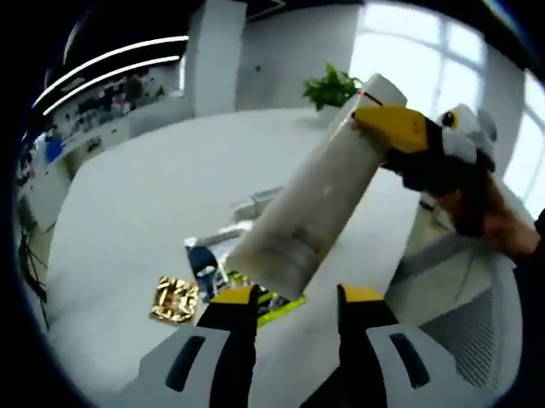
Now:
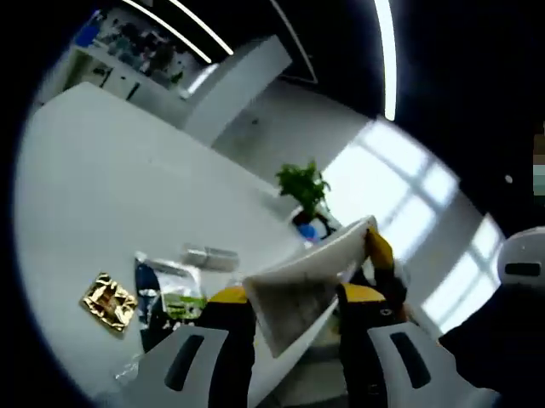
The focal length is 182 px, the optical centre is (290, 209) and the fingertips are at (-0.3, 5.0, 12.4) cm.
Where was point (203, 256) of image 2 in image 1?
[250, 206]
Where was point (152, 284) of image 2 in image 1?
[208, 260]
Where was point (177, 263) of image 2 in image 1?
[228, 226]
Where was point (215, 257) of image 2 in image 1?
[263, 200]
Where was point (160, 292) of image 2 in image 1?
[217, 264]
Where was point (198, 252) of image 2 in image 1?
[244, 204]
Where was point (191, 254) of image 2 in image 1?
[237, 211]
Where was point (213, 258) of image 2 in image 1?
[261, 203]
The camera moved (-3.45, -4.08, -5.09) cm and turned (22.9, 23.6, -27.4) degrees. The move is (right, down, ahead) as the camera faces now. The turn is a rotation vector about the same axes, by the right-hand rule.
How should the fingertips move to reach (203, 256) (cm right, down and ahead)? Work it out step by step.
In image 1: (250, 206)
Lens distortion: too large to triangulate
Depth: about 28.0 cm
Right of the camera: about -15.2 cm
Down from the camera: about 8.0 cm
Offset = (right, down, depth) - fingertips = (-15.2, 8.0, 28.0) - (-0.3, 5.0, 12.4) = (-14.9, 3.0, 15.6) cm
Is that point where the fingertips would close? no
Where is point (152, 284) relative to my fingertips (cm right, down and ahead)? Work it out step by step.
In image 1: (208, 260)
Lens distortion: too large to triangulate
Depth: about 17.4 cm
Right of the camera: about -18.4 cm
Down from the camera: about 9.9 cm
Offset = (right, down, depth) - fingertips = (-18.4, 9.9, 17.4) - (-0.3, 5.0, 12.4) = (-18.1, 4.9, 5.0) cm
Is that point where the fingertips would close? no
